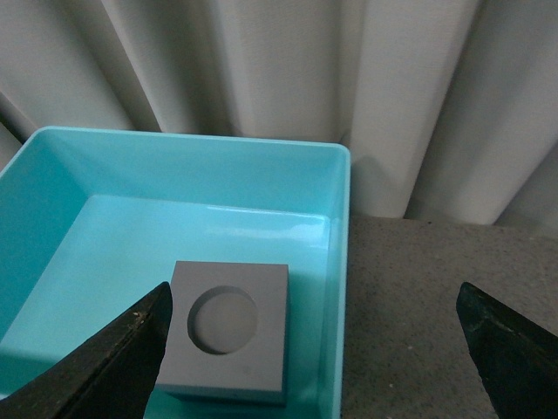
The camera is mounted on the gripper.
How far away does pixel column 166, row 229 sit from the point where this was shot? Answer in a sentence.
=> Its depth is about 0.395 meters.
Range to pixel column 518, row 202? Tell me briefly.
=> 0.387 meters.
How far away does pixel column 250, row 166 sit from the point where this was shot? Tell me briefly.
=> Maybe 0.353 meters.
